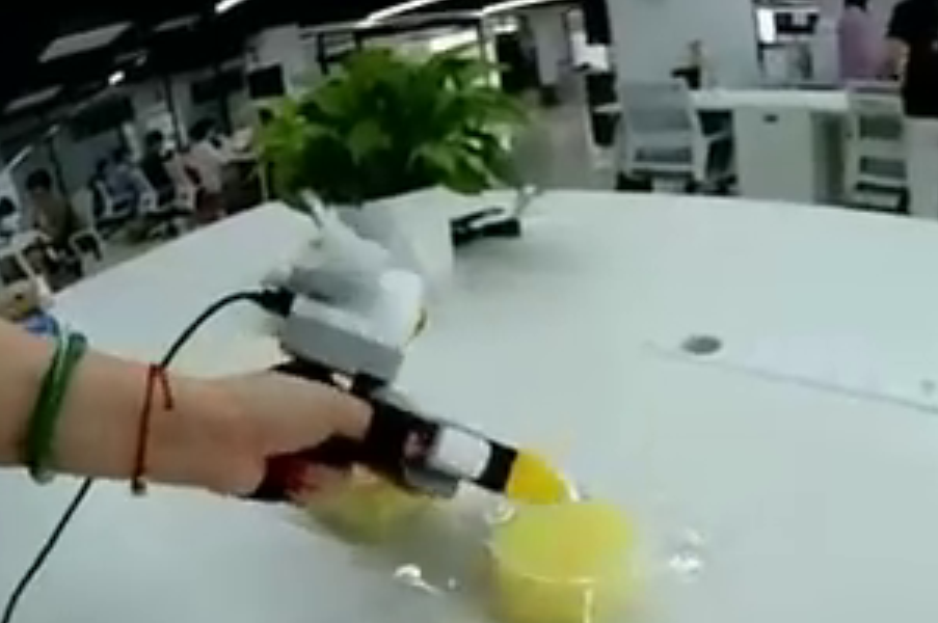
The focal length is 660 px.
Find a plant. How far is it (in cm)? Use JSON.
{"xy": [394, 123], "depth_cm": 74.8}
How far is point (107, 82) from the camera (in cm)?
439.7
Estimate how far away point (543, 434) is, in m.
0.496
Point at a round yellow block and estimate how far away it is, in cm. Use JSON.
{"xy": [562, 559], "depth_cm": 31.9}
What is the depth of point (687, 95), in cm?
309.0
